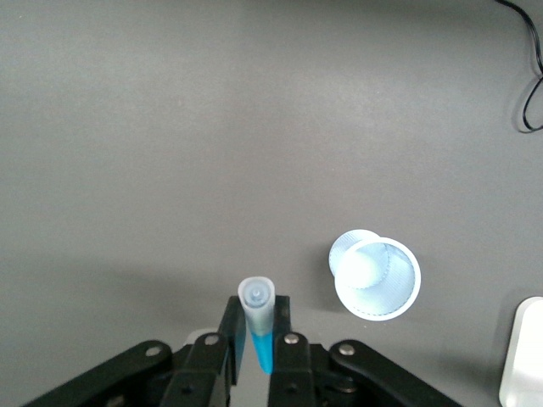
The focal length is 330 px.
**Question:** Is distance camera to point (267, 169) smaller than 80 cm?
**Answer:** Yes

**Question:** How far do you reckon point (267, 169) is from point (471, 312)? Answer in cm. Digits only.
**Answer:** 34.0

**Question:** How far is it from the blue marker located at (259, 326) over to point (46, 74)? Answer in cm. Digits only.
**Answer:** 47.3

